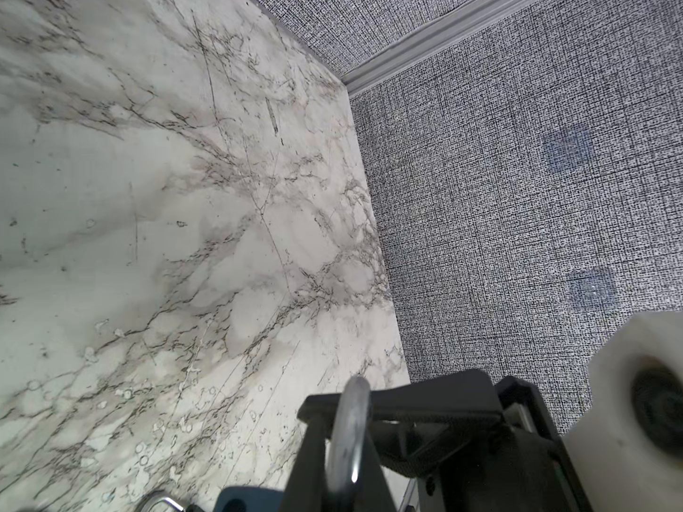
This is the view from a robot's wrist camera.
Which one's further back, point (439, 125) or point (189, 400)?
Point (439, 125)
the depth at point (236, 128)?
13.2 inches
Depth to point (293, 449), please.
12.4 inches
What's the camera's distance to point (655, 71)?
19.9 inches
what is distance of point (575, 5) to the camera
21.3 inches
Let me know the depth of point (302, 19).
20.2 inches
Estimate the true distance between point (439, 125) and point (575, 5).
10.5 inches
